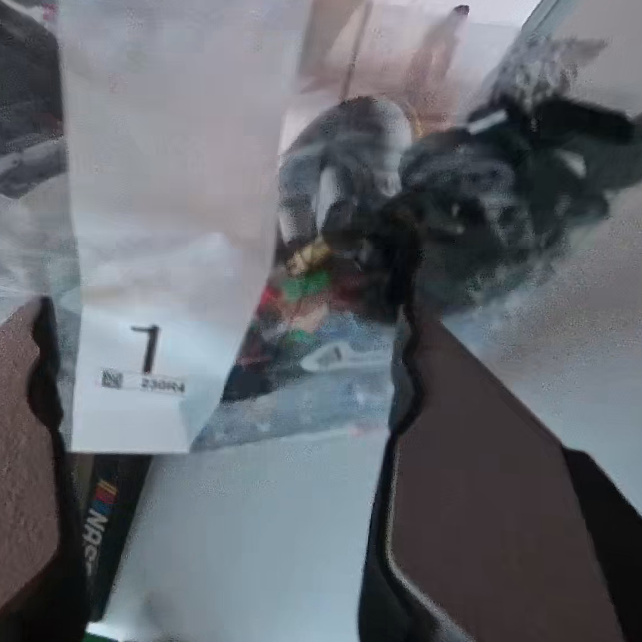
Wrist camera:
1. 10 inches: is pixel column 319, row 363 farther than that from the camera?
1. No 2. Yes
1
2. Depth estimate for pixel column 440, row 499, please.
1. 0.8 inches 2. 2.1 inches 3. 1.3 inches 4. 3.3 inches
4
3. Depth reading at the white paper slip at column 169, row 180?
1. 4.3 inches 2. 16.1 inches 3. 2.3 inches 4. 8.4 inches
1
4. Guess how far pixel column 633, row 88 is from the lens.
1. 22.7 inches 2. 10.9 inches 3. 47.2 inches 4. 5.2 inches
2
5. How long would a straight line from the white paper slip at column 169, row 180 to pixel column 572, row 272 be?
1. 7.7 inches 2. 3.8 inches
1
6. Assess if pixel column 572, row 272 is at a larger distance from the camera than pixel column 161, row 312.
1. Yes 2. No
1
7. How far from the camera would you say pixel column 242, row 254 is?
1. 2.7 inches 2. 8.1 inches 3. 4.7 inches
3
8. How far into the scene is pixel column 35, row 285, counting from the camera?
1. 4.6 inches 2. 1.3 inches 3. 2.5 inches 4. 8.7 inches
1
